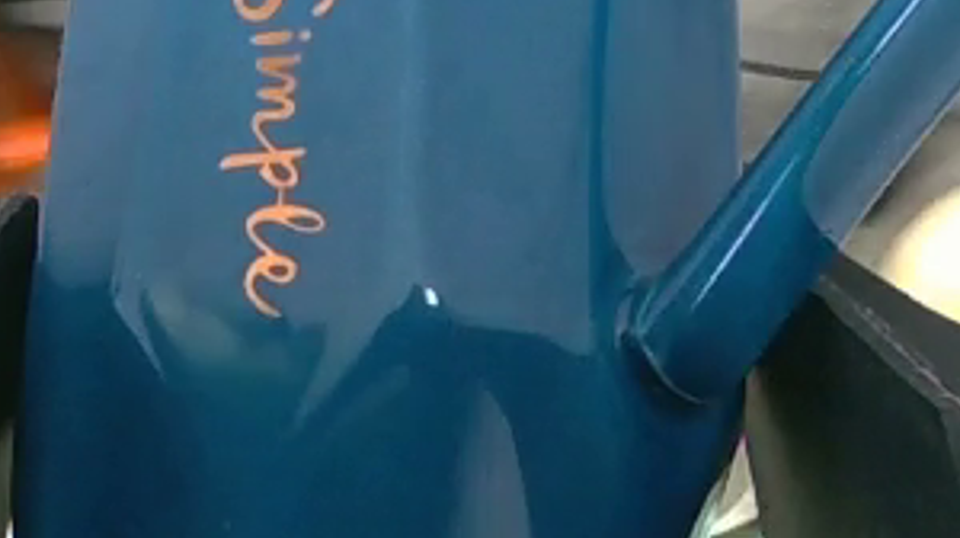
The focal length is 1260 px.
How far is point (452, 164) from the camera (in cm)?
10.0
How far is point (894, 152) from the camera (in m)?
0.096
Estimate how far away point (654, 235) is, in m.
0.105
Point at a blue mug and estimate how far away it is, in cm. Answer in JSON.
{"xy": [414, 289], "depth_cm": 9.7}
